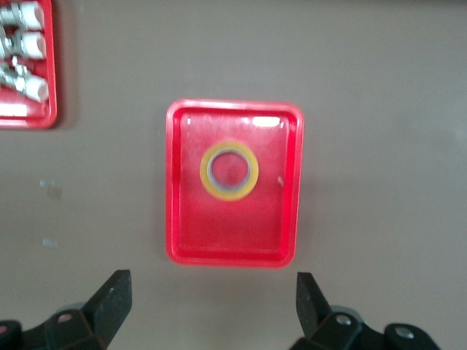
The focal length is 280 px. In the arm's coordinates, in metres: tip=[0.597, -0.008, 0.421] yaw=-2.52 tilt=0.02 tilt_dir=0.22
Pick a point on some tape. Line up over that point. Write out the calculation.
Tape: at (228, 170)
Going straight down, the gripper lands at: (232, 182)
Gap right in the picture ≈ -0.006 m
Gap up in the picture ≈ 0.024 m
Picture right, in the arm's axes = (cos(yaw), sin(yaw)) = (cos(-2.52), sin(-2.52)) = (-0.813, -0.582)
Picture up, in the arm's axes = (-sin(yaw), cos(yaw)) = (0.582, -0.813)
Move = gap right · picture right + gap up · picture up = -0.006 · (-0.813, -0.582) + 0.024 · (0.582, -0.813) = (0.019, -0.016) m
Goal = tip + move = (0.597, -0.008) + (0.019, -0.016) = (0.616, -0.024) m
Length of the move = √(0.019² + (-0.016)²) = 0.025 m
Lined up before moving (within 0.02 m)? 0.025 ≥ 0.02, so no
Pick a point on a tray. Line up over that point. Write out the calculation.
Tray: at (233, 236)
Going straight down, the gripper lands at: (232, 182)
Gap right in the picture ≈ 0.002 m
Gap up in the picture ≈ -0.117 m
Picture right, in the arm's axes = (cos(yaw), sin(yaw)) = (cos(-2.52), sin(-2.52)) = (-0.813, -0.582)
Picture up, in the arm's axes = (-sin(yaw), cos(yaw)) = (0.582, -0.813)
Move = gap right · picture right + gap up · picture up = 0.002 · (-0.813, -0.582) + (-0.117) · (0.582, -0.813) = (-0.070, 0.094) m
Goal = tip + move = (0.597, -0.008) + (-0.070, 0.094) = (0.527, 0.086) m
Length of the move = √((-0.070)² + 0.094²) = 0.117 m
Lined up before moving (within 0.02 m)? 0.117 ≥ 0.02, so no
